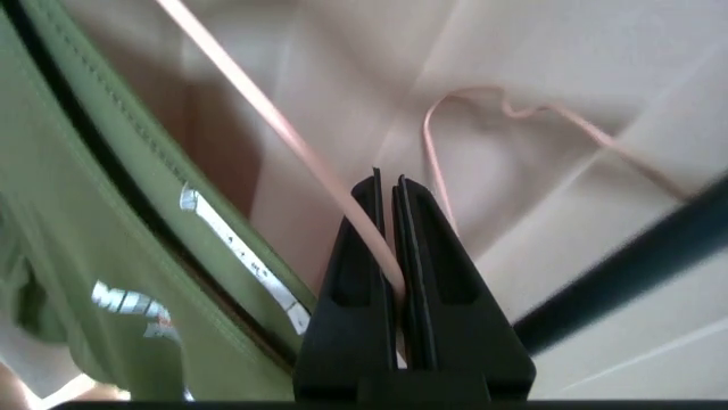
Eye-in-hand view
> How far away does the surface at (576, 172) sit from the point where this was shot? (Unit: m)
0.338 meters
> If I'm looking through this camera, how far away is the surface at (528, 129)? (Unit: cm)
31.3 centimeters
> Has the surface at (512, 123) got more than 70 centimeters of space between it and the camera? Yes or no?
no
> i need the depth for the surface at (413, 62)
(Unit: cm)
28.6 centimeters
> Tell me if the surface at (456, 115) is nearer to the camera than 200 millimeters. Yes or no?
no
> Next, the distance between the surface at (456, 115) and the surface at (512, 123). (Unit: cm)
4.8 centimeters
